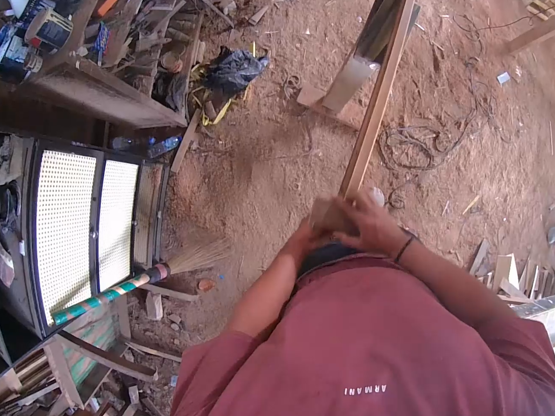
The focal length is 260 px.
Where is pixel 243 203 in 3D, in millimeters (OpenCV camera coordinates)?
(-190, -24, 1433)

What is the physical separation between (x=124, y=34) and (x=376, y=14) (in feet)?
2.890

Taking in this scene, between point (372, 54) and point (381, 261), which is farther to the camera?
point (372, 54)

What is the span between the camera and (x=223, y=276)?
1.473 m

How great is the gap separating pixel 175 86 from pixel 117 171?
0.536 m

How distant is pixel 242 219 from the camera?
4.728 ft

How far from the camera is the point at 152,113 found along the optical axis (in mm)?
1118

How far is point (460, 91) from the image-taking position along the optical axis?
125.5 centimetres

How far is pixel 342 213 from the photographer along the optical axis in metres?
0.523

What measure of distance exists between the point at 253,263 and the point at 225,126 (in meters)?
0.781

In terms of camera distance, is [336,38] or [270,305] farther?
[336,38]

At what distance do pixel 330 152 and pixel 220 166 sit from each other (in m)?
0.608

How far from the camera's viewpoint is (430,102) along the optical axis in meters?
1.298

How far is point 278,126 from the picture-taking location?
1390mm

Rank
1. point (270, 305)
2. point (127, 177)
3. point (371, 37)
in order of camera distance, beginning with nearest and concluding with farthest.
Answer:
1. point (270, 305)
2. point (371, 37)
3. point (127, 177)

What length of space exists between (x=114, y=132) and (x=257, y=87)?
2.992 feet

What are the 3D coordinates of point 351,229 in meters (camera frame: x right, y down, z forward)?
(0.148, 0.043, 0.516)

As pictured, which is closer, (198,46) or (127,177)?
(127,177)

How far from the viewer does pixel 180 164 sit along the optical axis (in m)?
1.433

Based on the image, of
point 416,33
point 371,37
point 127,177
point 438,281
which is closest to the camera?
point 438,281

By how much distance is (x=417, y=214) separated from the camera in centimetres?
134.8

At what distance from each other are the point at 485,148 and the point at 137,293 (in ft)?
8.008

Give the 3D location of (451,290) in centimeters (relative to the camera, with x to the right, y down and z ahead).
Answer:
(29.0, 14.1, 35.4)
